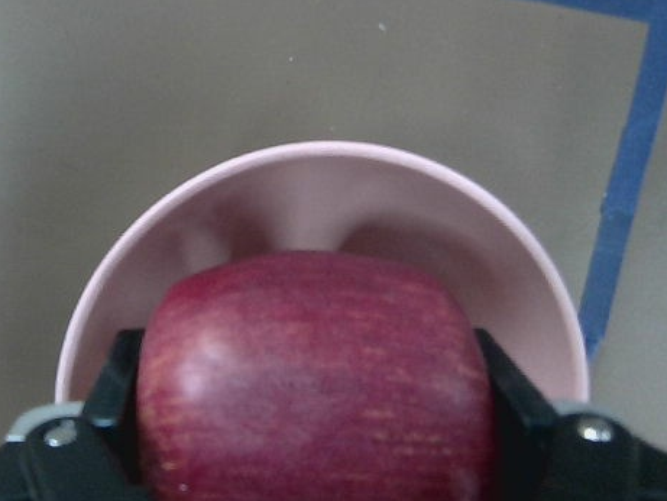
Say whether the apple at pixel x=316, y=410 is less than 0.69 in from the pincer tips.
no
